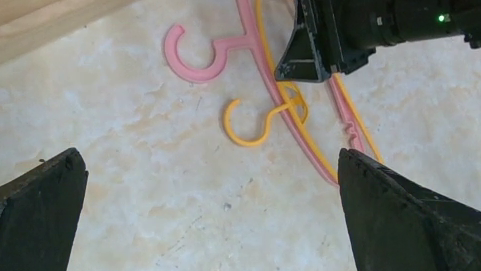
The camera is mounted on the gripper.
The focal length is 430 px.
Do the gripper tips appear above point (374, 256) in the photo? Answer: Yes.
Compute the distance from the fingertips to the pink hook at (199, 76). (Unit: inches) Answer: 14.3 inches.
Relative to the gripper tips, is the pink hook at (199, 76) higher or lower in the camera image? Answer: Higher.
